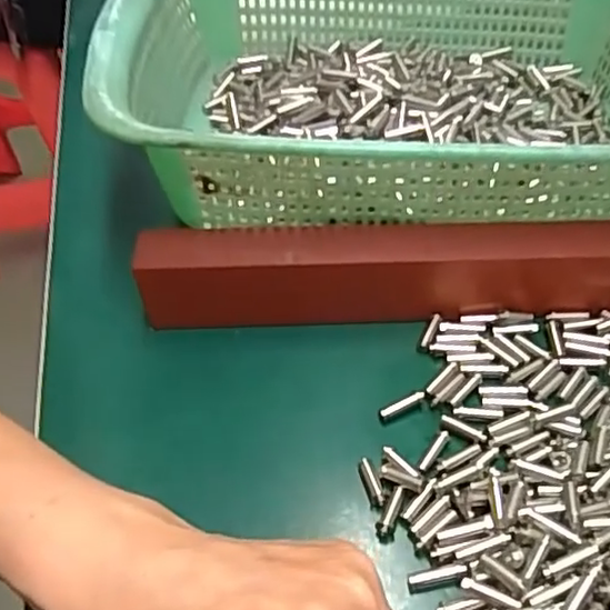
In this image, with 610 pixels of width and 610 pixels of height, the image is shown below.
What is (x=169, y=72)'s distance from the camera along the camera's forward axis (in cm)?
42.5

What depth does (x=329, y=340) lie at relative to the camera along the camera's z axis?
12.89 inches

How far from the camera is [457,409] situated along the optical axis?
0.28 metres

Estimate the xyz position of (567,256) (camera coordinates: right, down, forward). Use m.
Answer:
(0.119, -0.020, 0.303)

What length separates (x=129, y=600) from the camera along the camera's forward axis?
0.18 metres

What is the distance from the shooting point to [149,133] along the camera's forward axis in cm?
30.3

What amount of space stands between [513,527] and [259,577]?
10.4 centimetres

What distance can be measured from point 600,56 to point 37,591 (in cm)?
42.7

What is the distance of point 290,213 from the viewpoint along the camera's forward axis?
0.34 meters

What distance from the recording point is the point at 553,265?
1.000 feet

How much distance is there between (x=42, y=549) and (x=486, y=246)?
8.28 inches

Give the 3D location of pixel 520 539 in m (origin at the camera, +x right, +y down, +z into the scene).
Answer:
(0.078, 0.085, 0.231)

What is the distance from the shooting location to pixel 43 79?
1.32 meters

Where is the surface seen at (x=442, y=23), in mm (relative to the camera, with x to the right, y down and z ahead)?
(93, -176, 468)

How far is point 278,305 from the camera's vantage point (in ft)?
1.07

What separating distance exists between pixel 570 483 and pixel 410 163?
0.505 ft
